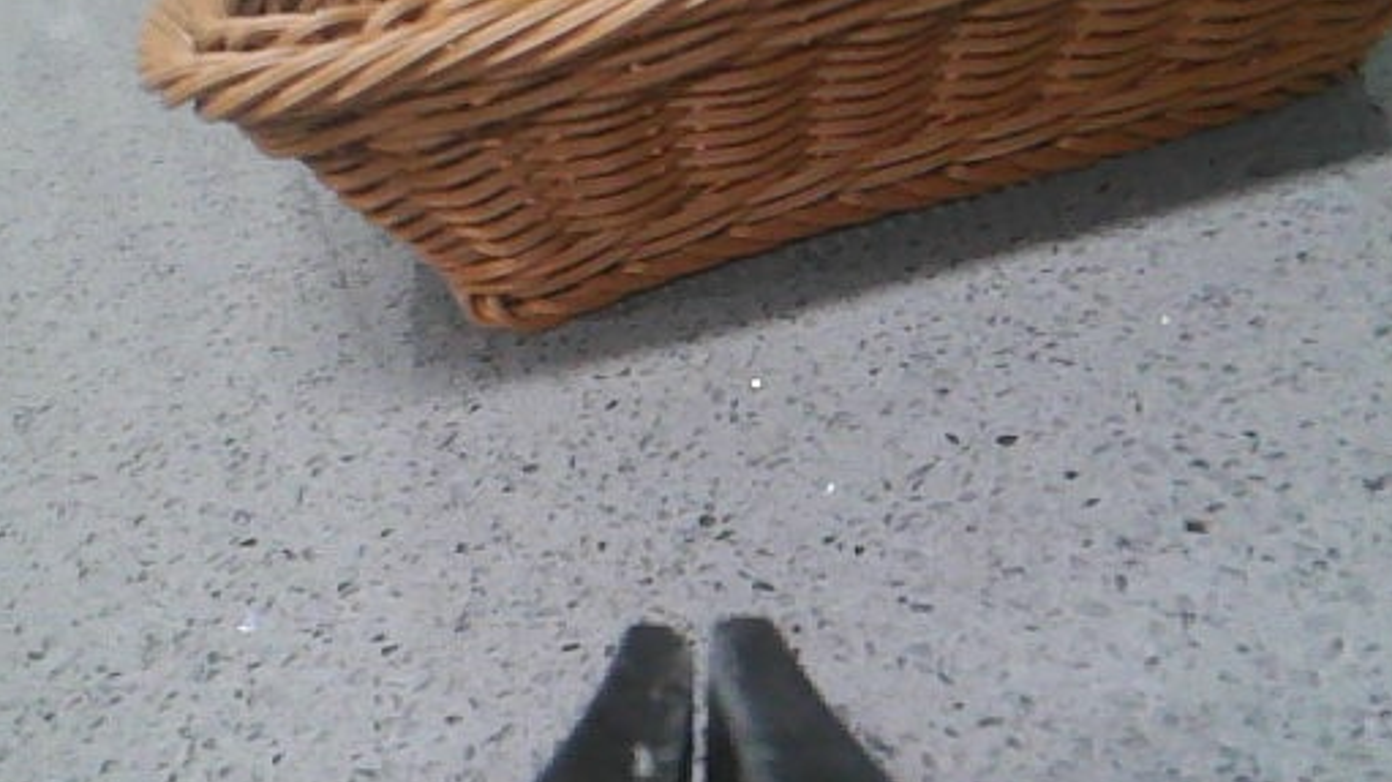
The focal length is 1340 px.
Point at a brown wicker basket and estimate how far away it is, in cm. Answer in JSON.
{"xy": [824, 23], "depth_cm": 19.2}
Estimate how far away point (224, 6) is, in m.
0.21
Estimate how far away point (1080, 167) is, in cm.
24.6
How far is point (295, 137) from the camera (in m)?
0.19
